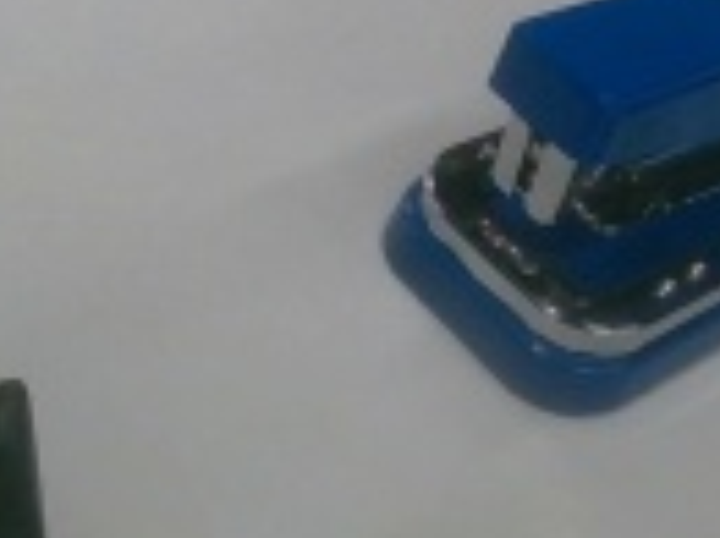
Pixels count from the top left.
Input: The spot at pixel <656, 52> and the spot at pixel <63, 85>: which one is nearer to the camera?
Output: Going with the spot at pixel <656, 52>.
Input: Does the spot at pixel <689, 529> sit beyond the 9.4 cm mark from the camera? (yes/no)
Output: yes
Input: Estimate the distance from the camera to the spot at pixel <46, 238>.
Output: 21.8 cm.
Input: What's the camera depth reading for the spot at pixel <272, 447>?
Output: It's 19.1 cm away.
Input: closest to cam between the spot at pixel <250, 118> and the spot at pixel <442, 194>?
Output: That would be the spot at pixel <442, 194>.
